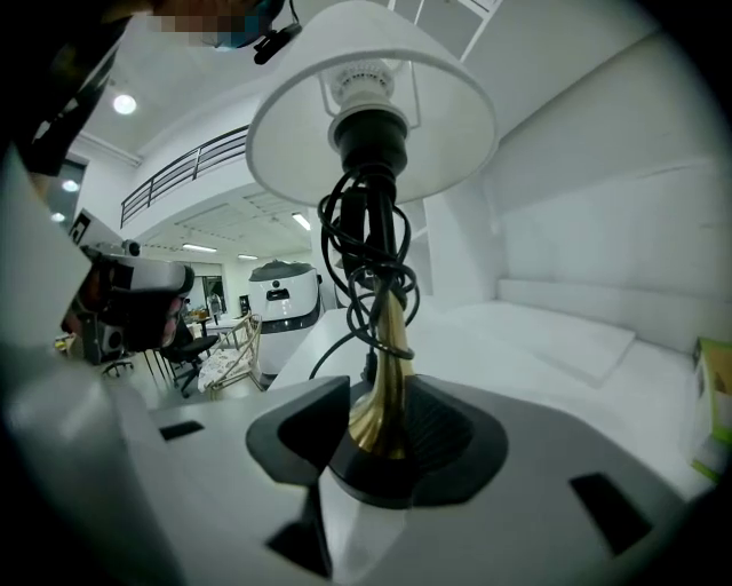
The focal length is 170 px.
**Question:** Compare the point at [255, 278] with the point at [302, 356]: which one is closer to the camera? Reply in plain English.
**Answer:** Measured from the camera, the closer of the point at [255, 278] and the point at [302, 356] is the point at [302, 356].

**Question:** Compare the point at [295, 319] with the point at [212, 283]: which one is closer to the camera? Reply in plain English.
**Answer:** Measured from the camera, the closer of the point at [295, 319] and the point at [212, 283] is the point at [295, 319].

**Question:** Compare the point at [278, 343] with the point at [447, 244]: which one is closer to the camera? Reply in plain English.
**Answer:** Measured from the camera, the closer of the point at [278, 343] and the point at [447, 244] is the point at [447, 244].

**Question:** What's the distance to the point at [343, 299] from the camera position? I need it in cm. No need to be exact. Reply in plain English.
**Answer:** The point at [343, 299] sits 129cm from the camera.

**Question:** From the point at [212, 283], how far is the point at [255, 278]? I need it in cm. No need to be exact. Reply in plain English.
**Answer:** The actual distance between the point at [212, 283] and the point at [255, 278] is close to 452cm.

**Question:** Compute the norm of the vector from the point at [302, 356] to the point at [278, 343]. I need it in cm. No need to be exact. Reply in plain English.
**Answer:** The distance from the point at [302, 356] to the point at [278, 343] is 106cm.

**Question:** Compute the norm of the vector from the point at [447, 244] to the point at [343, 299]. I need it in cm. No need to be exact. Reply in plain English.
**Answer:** The estimated distance from the point at [343, 299] to the point at [447, 244] is 95cm.

